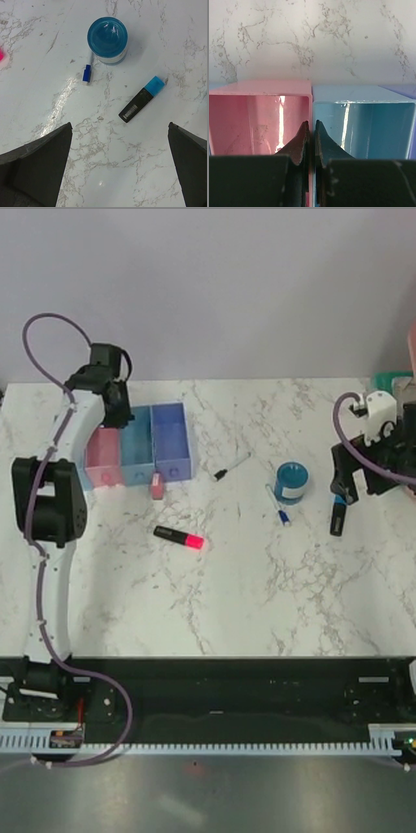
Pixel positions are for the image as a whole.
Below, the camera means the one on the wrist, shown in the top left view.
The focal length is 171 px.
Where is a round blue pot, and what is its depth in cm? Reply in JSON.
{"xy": [106, 39], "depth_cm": 26.7}
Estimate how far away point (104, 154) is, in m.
0.345
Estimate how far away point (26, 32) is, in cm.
34.4
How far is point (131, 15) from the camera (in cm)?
33.5
